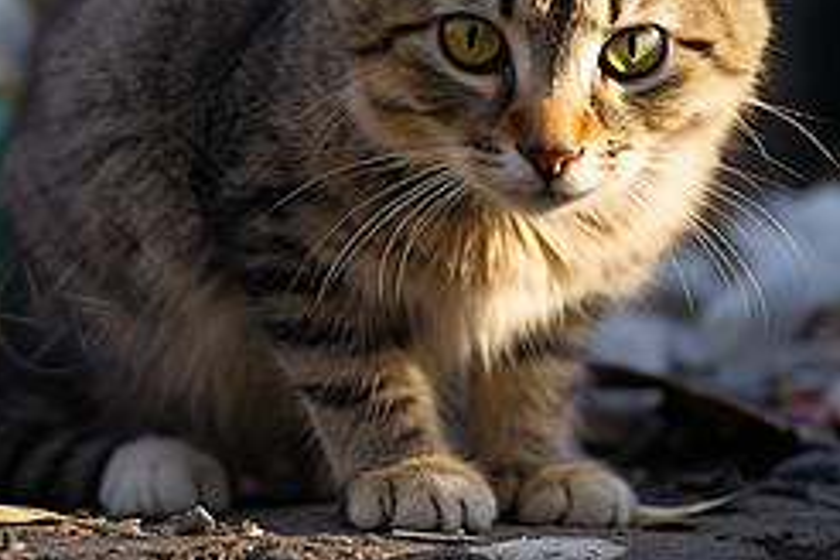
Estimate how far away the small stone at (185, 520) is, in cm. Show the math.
Edge pixels: (160, 528), (216, 520)
Real span ≈ 6.9 cm
Span in the image = √((216 - 160)² + (528 - 520)²) = 57 px
Focal length ≈ 1690 px
Depth = focal length · real span / span in the image = 1690 · 6.9 / 57 = 204.6 cm
